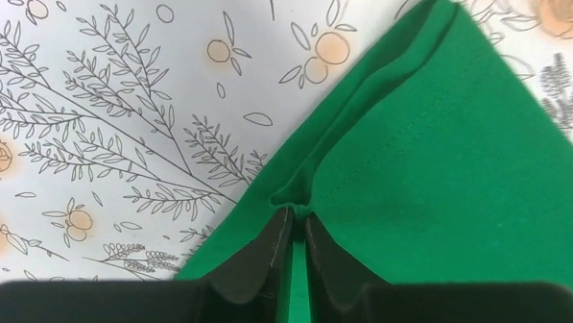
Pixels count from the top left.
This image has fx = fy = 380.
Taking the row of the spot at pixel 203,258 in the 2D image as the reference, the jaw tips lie above it.
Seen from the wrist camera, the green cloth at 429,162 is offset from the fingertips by 5 centimetres right.
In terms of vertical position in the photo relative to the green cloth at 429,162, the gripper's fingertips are further down.
